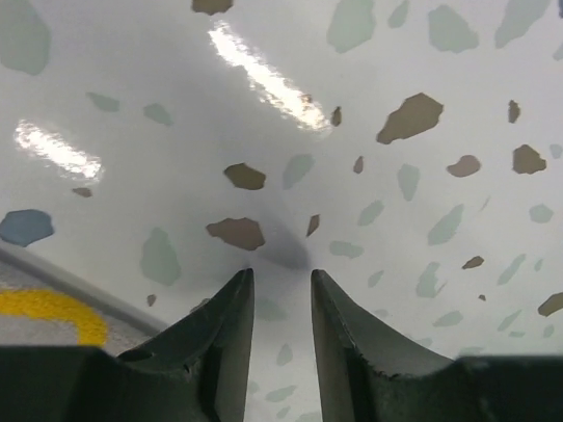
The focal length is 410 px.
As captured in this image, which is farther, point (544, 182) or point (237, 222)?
point (544, 182)

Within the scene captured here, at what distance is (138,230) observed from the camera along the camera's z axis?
133 mm

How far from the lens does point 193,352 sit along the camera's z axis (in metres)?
0.07

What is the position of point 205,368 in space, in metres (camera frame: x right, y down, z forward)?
(-0.012, 0.024, 0.062)

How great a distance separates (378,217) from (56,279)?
0.11 metres

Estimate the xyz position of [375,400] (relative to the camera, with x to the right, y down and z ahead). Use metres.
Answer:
(0.011, 0.022, 0.046)

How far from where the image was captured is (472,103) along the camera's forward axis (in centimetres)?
14.4

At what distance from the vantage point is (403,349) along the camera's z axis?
0.248ft

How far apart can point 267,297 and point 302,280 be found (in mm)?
15

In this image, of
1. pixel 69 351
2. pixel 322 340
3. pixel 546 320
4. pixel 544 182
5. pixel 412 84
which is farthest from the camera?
pixel 546 320

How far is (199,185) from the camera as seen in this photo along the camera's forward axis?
0.432 ft

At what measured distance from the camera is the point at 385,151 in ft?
0.47

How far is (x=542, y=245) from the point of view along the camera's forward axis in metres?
0.18

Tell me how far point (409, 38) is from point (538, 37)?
0.05 meters

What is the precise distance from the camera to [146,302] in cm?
14.5

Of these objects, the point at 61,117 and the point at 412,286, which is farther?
the point at 412,286

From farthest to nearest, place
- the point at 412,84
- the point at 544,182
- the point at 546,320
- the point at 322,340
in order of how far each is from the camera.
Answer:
1. the point at 546,320
2. the point at 544,182
3. the point at 412,84
4. the point at 322,340

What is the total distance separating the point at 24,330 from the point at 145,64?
9.8cm

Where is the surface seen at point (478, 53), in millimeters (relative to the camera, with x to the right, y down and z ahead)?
(66, -52, 137)

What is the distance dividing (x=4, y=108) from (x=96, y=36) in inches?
1.22

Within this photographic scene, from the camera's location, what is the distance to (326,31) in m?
0.12

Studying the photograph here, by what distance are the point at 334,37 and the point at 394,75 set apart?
2.4 centimetres

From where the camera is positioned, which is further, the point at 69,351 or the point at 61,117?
the point at 61,117
